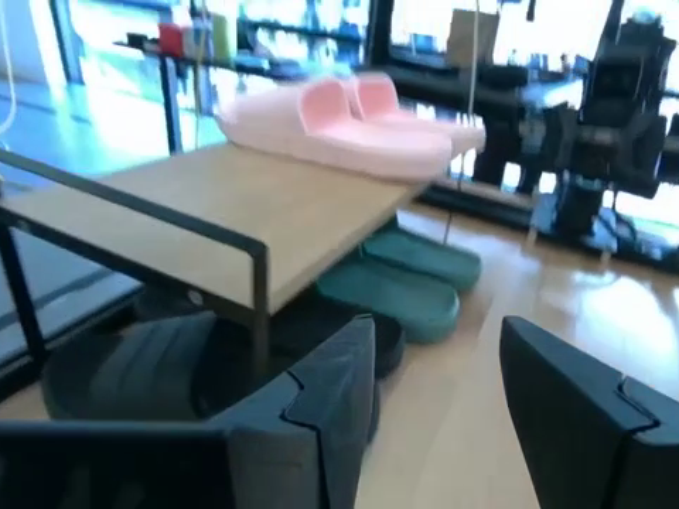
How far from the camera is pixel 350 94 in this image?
0.448 m

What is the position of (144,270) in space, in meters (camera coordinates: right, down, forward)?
(-0.100, 0.009, 0.249)

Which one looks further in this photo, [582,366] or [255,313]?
[255,313]

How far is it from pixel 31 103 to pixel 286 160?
370.4 cm

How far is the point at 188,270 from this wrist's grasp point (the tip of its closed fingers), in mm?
169

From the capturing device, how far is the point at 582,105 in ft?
1.510

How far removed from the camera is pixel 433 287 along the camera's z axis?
0.485 metres

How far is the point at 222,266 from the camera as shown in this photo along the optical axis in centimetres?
25.1

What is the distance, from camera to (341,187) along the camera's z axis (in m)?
0.371

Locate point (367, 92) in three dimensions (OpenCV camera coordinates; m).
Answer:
(0.029, -0.166, 0.469)

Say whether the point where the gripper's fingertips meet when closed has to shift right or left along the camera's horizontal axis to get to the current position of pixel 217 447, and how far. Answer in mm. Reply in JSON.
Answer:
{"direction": "left", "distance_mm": 31}

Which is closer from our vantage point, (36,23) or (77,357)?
(77,357)

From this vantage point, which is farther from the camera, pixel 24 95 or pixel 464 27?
pixel 24 95

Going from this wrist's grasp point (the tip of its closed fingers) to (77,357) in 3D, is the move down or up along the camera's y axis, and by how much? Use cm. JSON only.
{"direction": "down", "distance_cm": 4.9}

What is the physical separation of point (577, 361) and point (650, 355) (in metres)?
0.466

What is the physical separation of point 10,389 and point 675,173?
0.577 meters

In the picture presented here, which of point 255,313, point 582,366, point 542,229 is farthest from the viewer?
point 542,229

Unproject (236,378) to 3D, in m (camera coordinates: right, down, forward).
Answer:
(-0.069, 0.084, 0.318)

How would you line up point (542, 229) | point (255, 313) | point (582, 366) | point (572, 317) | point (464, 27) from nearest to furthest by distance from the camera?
point (582, 366) < point (255, 313) < point (572, 317) < point (542, 229) < point (464, 27)

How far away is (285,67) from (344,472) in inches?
86.26

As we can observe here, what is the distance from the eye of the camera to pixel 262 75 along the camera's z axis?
189.0cm

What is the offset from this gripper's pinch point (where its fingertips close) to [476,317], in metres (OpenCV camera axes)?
(0.122, 0.046, 0.362)

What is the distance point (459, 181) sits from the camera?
835 mm

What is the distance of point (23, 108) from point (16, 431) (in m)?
3.928

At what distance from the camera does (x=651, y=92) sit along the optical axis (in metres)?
0.433

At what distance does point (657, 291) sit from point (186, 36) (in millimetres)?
2105

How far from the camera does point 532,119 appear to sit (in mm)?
497
